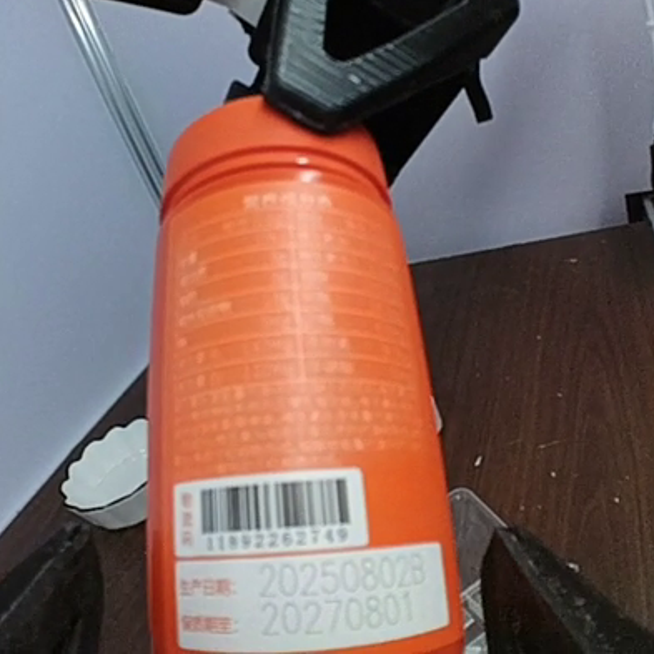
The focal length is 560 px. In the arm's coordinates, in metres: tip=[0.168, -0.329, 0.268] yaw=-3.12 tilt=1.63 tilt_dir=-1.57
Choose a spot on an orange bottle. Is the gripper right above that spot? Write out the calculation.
Orange bottle: pixel (300, 536)
Where the gripper would land: (294, 562)
Gap right in the image ≈ 0.011 m
Gap up in the image ≈ -0.016 m, ignoring height (the point only appears above the landing spot because of the viewpoint)
Image right, in the arm's axes = (cos(yaw), sin(yaw)) = (cos(-3.12), sin(-3.12)) = (-1.000, -0.022)
Image up, in the arm's axes = (-sin(yaw), cos(yaw)) = (0.022, -1.000)
Move = gap right × image right + gap up × image up = 0.011 × (-1.000, -0.022) + (-0.016) × (0.022, -1.000) = (-0.011, 0.016) m
Goal = tip + move = (0.168, -0.329) + (-0.011, 0.016) = (0.157, -0.313) m
Distance to move = √((-0.011)² + 0.016²) = 0.019 m
Lined up (within 0.02 m)? 0.019 < 0.02, so yes
